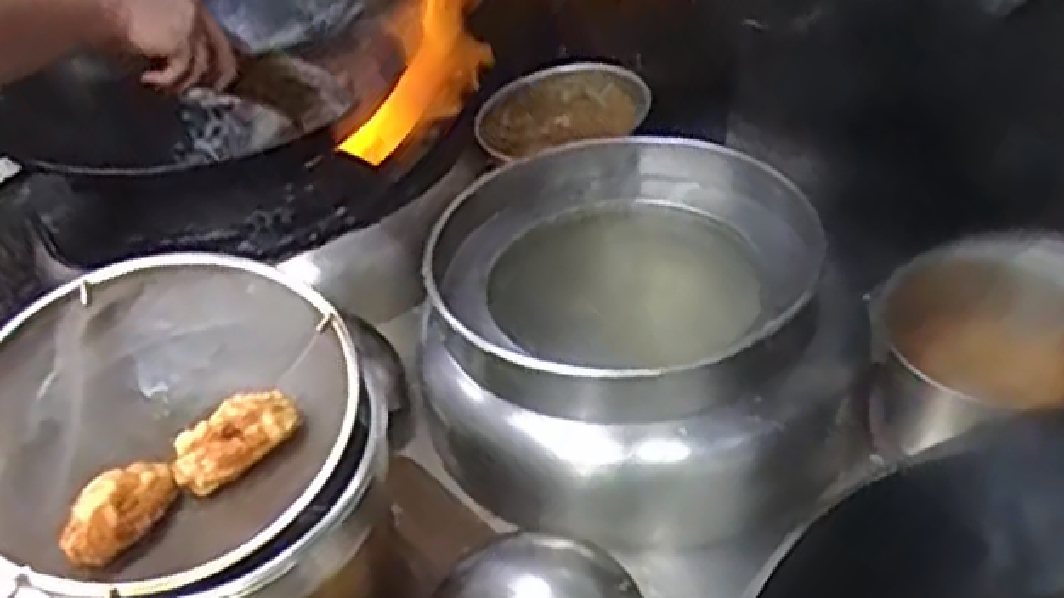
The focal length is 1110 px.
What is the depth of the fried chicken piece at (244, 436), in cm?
66.2
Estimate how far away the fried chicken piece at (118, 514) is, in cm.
62.2
